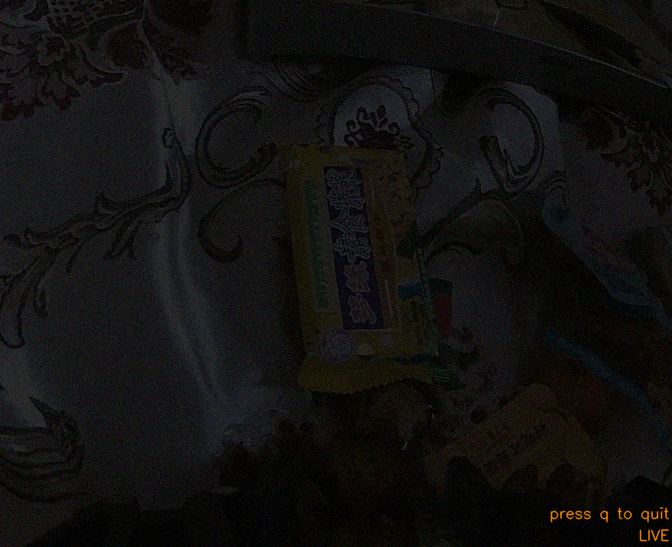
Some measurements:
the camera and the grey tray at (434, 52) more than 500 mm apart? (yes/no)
No
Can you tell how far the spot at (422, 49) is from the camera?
238 mm
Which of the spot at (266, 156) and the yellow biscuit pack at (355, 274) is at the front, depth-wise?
The yellow biscuit pack at (355, 274)
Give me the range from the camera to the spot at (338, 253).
180 mm
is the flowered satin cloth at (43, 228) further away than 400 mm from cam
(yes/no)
No
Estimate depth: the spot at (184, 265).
177 mm
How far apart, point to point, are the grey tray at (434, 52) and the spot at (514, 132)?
61 mm
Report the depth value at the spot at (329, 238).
182 mm
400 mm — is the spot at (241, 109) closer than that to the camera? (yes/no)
Yes
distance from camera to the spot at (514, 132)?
239 mm
